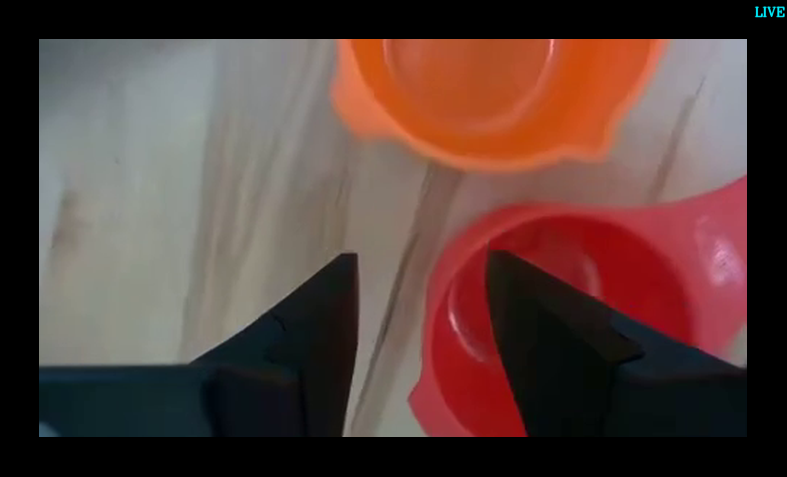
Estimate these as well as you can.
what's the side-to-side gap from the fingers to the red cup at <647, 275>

8.1 centimeters right

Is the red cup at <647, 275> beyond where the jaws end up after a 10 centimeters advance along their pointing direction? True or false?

false

